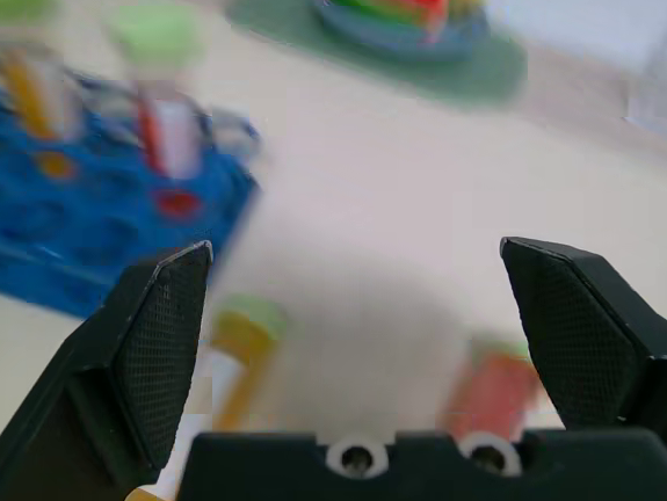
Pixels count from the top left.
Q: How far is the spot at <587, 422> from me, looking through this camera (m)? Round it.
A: 0.07
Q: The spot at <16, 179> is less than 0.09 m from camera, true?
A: no
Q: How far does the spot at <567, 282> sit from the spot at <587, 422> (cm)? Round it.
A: 2
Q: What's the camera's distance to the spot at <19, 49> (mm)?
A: 193
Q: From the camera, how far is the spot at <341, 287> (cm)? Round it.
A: 25
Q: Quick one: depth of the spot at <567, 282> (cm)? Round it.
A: 8
